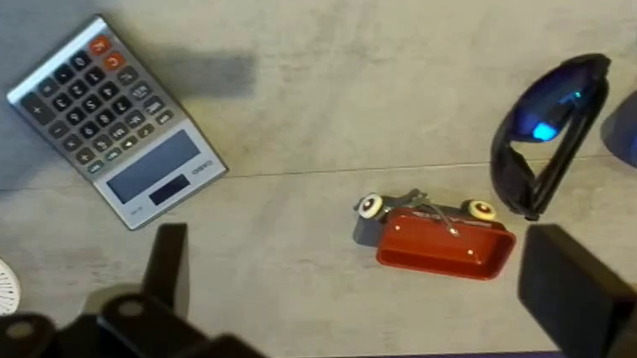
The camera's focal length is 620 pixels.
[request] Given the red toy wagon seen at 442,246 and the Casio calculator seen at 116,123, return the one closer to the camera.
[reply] the Casio calculator
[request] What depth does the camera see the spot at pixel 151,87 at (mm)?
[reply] roughly 431 mm
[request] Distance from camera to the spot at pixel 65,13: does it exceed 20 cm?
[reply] yes
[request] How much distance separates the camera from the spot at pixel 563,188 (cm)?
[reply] roughly 51.7 cm
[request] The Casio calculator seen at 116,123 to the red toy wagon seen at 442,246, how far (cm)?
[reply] roughly 27.3 cm
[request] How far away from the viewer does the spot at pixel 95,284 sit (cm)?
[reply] roughly 55.3 cm
